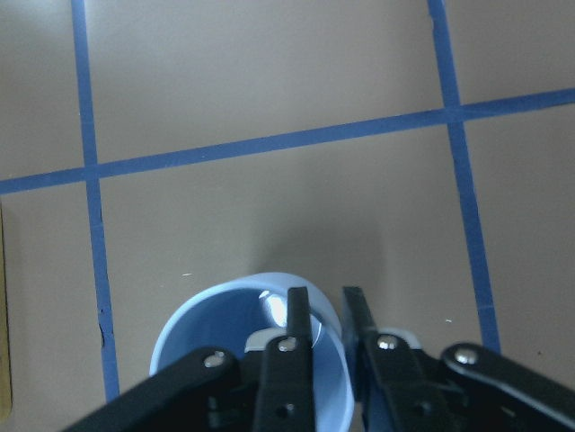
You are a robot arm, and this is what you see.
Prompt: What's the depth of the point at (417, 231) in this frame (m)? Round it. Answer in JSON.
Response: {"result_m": 0.26}

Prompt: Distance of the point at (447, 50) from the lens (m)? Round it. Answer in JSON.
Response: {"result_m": 0.26}

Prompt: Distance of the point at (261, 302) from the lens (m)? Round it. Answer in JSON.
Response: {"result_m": 0.26}

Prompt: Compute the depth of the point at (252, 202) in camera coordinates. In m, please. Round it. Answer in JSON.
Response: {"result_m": 0.27}

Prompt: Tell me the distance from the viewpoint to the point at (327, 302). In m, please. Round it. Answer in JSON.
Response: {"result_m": 0.25}

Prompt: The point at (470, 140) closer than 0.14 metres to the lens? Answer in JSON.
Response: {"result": false}

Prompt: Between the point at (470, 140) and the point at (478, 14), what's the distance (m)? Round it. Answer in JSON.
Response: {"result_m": 0.08}

